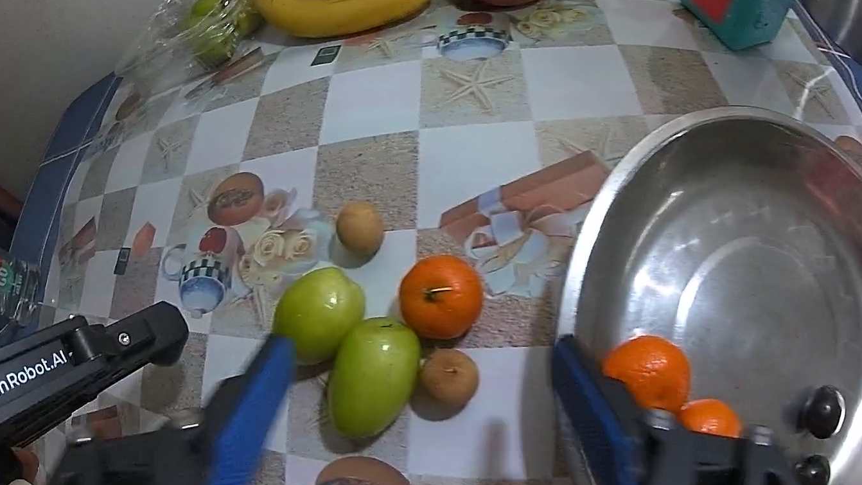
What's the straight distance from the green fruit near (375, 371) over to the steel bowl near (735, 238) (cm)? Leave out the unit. 19.0
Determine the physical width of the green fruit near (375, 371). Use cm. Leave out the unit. 3.4
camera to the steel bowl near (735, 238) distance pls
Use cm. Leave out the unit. 15.6
